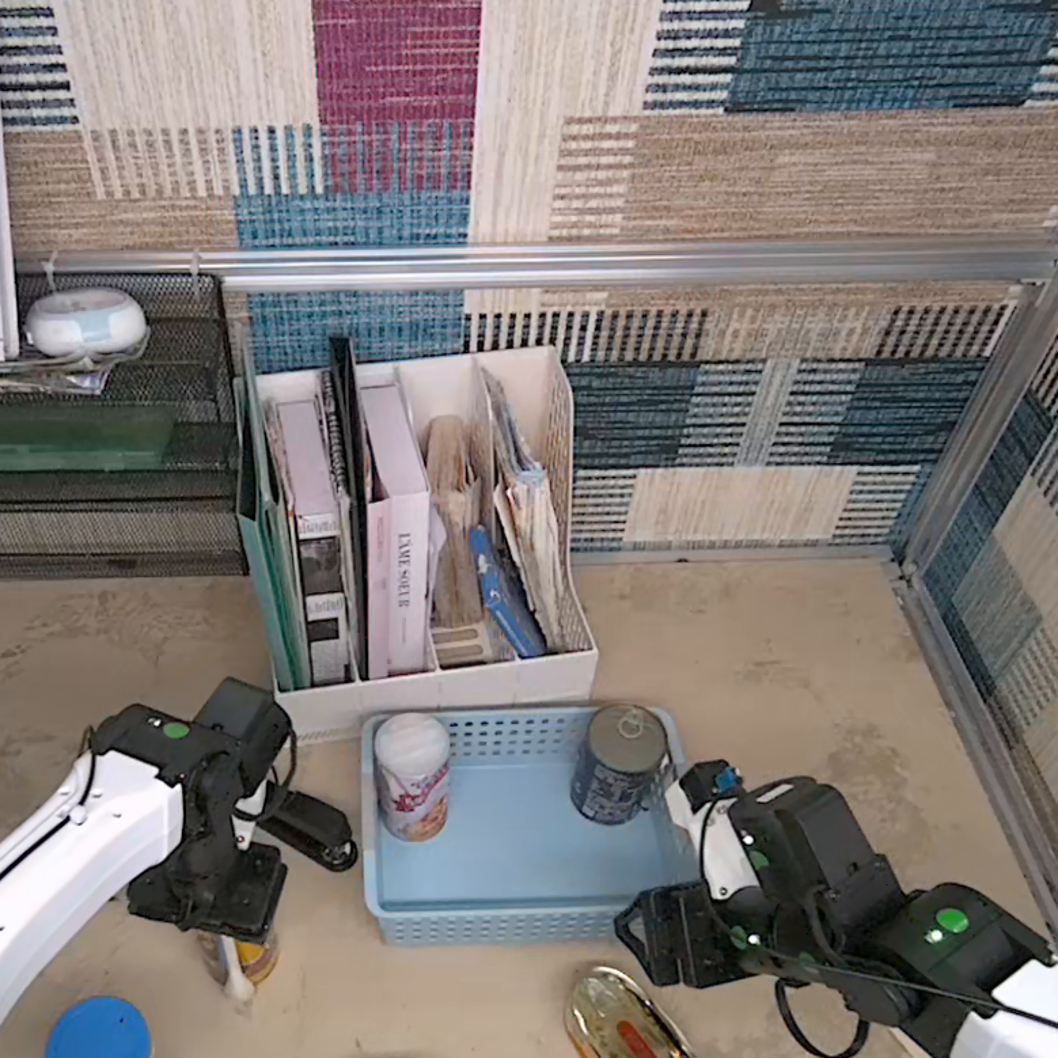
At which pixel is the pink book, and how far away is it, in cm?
(398, 626), 104.7 cm
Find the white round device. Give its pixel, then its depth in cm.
(79, 319), 86.9 cm
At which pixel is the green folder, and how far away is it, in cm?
(261, 530), 84.3 cm
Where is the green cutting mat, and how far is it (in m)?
(94, 439), 1.031 m
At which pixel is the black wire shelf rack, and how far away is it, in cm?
(109, 451), 95.7 cm
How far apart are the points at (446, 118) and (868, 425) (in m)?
0.587
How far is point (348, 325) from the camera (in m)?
1.031
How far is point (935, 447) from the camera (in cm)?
116.3
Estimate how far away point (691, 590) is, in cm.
120.8
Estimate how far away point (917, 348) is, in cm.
106.3
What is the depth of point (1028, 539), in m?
1.056
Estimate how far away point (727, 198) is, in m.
0.935
